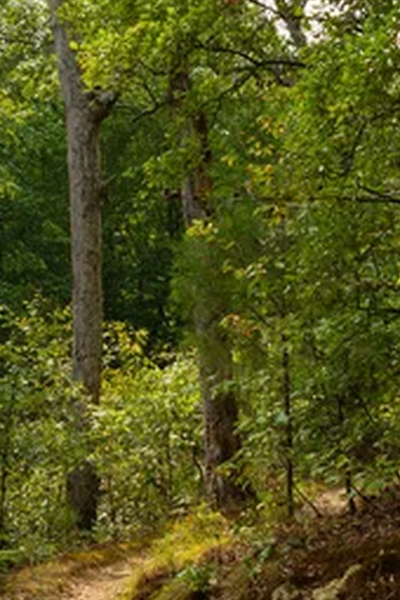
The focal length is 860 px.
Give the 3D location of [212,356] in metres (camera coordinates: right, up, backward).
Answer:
(0.13, -0.58, -8.69)

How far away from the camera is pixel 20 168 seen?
25.4m

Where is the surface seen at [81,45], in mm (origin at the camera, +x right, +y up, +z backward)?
(-1189, 2501, -9199)

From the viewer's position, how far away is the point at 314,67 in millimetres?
4831

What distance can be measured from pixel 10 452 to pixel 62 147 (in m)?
17.0

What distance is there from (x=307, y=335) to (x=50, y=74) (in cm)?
1053

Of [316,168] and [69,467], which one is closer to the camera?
[316,168]

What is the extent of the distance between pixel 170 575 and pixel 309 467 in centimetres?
188

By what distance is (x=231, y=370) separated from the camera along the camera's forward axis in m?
8.55

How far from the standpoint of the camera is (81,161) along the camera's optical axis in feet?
41.6

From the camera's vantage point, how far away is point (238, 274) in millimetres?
6045

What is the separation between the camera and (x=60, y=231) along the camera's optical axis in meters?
23.6

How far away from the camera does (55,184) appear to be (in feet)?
84.5

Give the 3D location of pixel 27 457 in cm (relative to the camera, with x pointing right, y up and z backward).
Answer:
(-193, -176, -945)

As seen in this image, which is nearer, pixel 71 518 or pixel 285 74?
pixel 285 74

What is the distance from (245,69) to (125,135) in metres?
16.6

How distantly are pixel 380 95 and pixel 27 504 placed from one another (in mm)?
7704

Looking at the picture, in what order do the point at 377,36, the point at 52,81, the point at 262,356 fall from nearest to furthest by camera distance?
the point at 377,36 < the point at 262,356 < the point at 52,81

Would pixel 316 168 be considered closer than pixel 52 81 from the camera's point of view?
Yes

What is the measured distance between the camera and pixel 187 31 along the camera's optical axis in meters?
7.52

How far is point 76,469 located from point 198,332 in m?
3.31

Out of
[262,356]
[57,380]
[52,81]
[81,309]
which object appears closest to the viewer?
[262,356]

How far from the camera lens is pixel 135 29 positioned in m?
7.94
